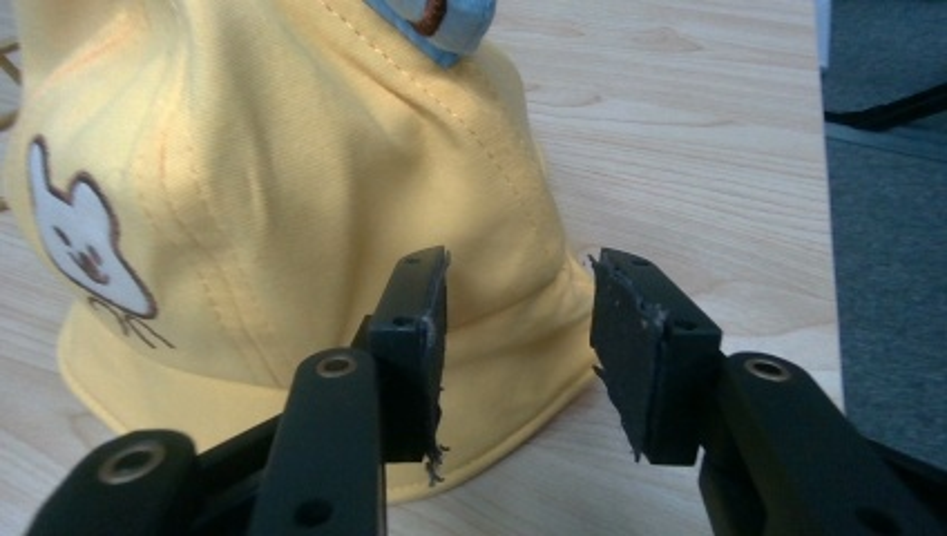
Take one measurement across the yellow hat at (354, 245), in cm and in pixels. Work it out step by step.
Actual size ≈ 13.6 cm
Endpoints: (34, 245), (566, 245)
Size in pixels = 566 − 34 = 532 px
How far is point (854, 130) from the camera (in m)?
1.108
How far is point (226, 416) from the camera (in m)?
0.143
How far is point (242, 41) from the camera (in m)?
0.085
